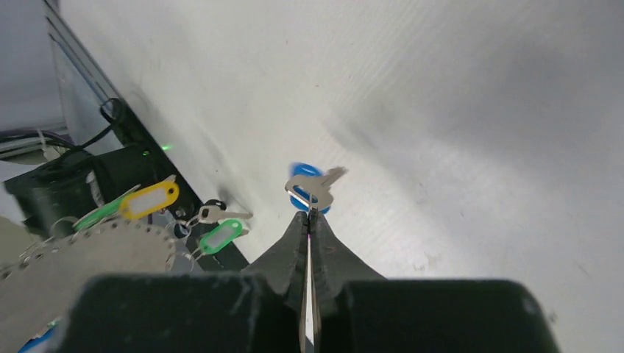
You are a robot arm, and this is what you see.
true width of the yellow tag at (148, 200)	2.2 cm
more remote of the yellow tag at (148, 200) and the green tag at (219, 237)	the green tag
the yellow tag at (148, 200) max extent	5.5 cm
the small silver key at (211, 215) camera range	31.9 cm
